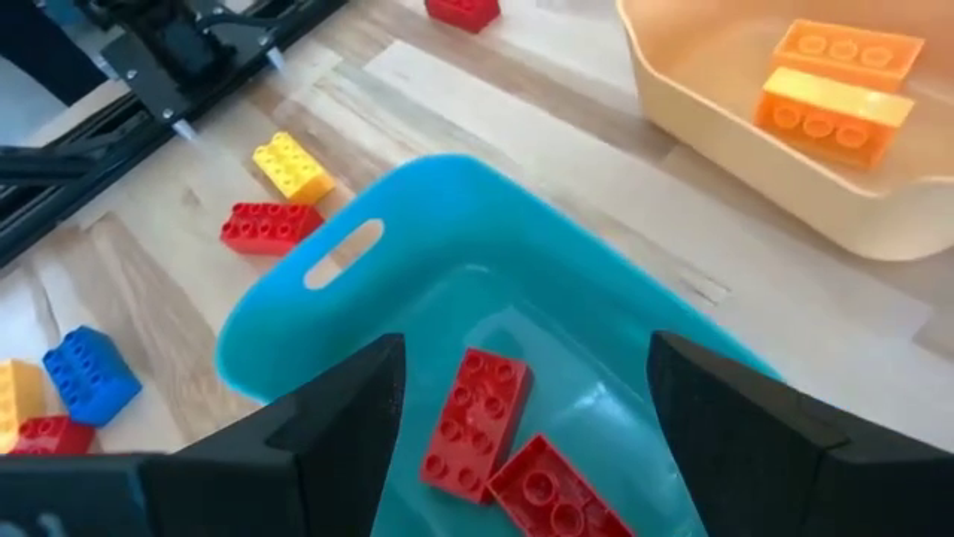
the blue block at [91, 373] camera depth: 11.6 inches
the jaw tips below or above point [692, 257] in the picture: Below
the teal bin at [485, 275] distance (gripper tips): 6.5 inches
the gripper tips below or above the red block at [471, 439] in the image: Above
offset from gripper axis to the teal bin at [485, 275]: Left: 0.4 inches; down: 1.7 inches
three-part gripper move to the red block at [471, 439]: Left: 0.6 inches; down: 3.6 inches; forward: 3.1 inches
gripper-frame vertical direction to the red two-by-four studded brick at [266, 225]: Down
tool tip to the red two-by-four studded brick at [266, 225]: 10.5 inches
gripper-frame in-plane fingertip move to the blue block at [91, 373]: Left: 10.0 inches; down: 4.3 inches
